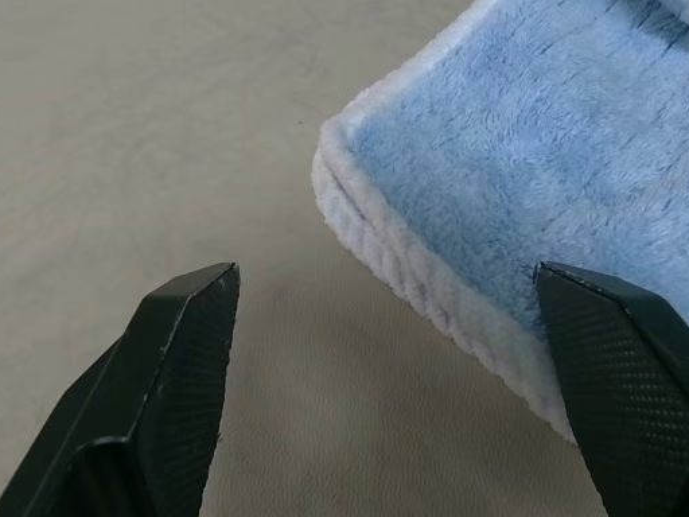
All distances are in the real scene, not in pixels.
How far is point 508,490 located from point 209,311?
0.214 feet

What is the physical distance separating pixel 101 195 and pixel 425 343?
0.104 metres

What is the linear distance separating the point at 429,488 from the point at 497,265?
1.77 inches

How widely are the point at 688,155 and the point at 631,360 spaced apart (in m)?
0.069

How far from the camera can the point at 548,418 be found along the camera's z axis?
0.097m

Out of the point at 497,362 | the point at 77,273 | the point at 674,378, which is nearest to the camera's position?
the point at 674,378

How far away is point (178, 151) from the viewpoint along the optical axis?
0.525 feet

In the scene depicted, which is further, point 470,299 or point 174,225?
point 174,225

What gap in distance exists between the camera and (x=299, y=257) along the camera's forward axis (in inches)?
5.13

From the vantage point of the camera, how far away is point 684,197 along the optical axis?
0.111 meters

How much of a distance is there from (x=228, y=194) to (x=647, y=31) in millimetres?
116

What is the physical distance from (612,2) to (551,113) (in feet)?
0.122

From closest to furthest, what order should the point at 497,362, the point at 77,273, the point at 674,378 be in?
the point at 674,378, the point at 497,362, the point at 77,273

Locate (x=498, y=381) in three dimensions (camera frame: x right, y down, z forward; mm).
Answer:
(31, 25, 110)

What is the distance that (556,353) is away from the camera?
3.61 inches

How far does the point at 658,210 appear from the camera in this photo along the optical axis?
11.0 cm

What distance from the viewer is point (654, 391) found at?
66 millimetres

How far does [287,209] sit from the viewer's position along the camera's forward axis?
13.9cm

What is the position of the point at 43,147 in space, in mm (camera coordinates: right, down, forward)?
(-98, -36, 169)

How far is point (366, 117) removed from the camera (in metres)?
0.120

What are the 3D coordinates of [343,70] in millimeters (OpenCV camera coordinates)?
(0, -57, 158)

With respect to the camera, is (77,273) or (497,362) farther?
(77,273)

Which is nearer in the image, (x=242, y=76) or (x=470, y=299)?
(x=470, y=299)
